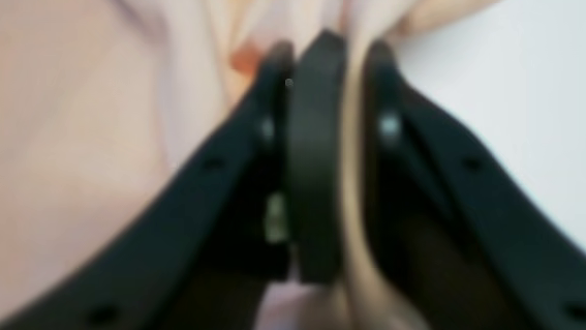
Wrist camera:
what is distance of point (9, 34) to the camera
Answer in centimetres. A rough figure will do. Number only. 20
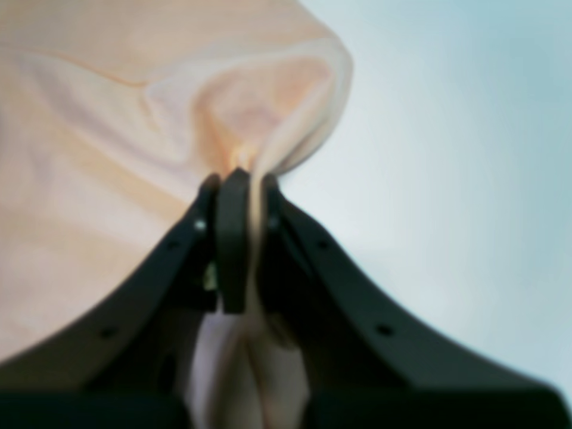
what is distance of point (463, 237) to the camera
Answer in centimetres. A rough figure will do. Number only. 14
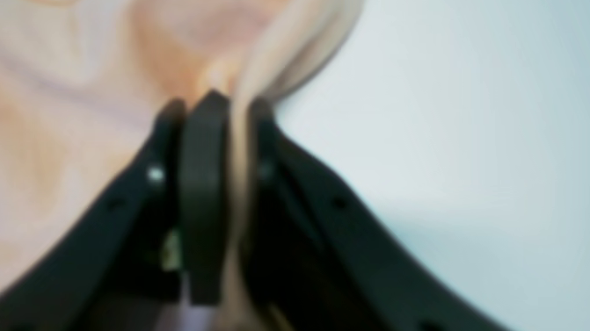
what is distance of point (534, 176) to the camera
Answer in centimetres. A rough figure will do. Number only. 13
